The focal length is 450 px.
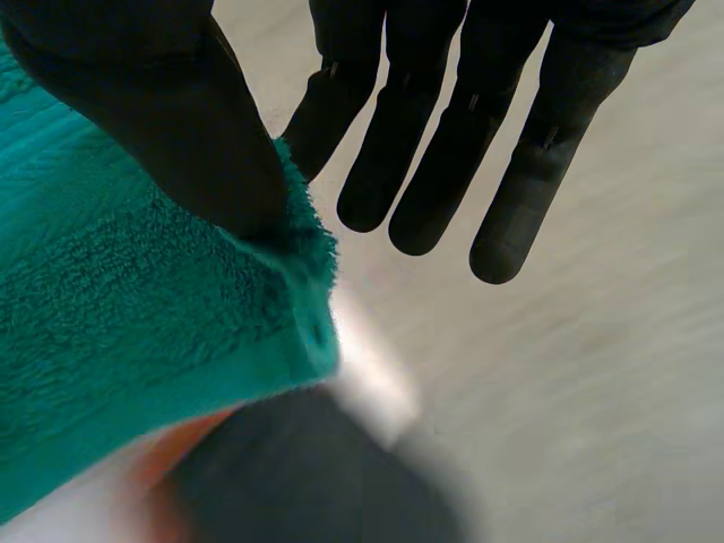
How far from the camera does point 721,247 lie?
16.83 inches

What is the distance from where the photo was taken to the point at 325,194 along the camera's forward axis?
0.59 meters

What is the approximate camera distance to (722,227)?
42.8 centimetres

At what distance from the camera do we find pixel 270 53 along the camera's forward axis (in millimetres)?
588
